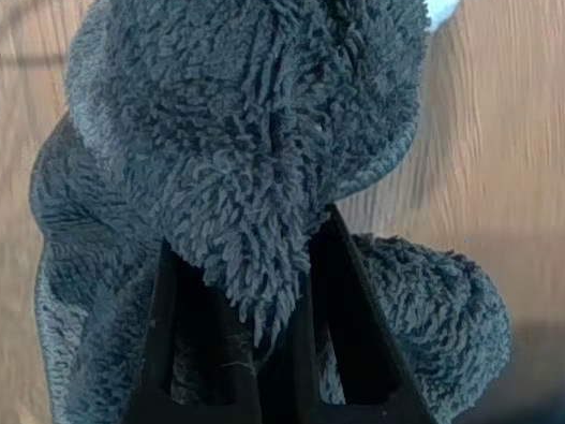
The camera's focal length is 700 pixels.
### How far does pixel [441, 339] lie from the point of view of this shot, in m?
Roughly 0.116 metres.

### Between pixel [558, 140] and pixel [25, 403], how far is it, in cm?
roughly 45.3 centimetres

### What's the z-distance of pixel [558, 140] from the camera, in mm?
Estimated at 473 millimetres.

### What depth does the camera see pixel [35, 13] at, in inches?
Maybe 15.9 inches.

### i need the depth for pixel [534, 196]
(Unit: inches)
That's 19.5 inches.

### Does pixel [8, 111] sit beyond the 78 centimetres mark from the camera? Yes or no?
No.

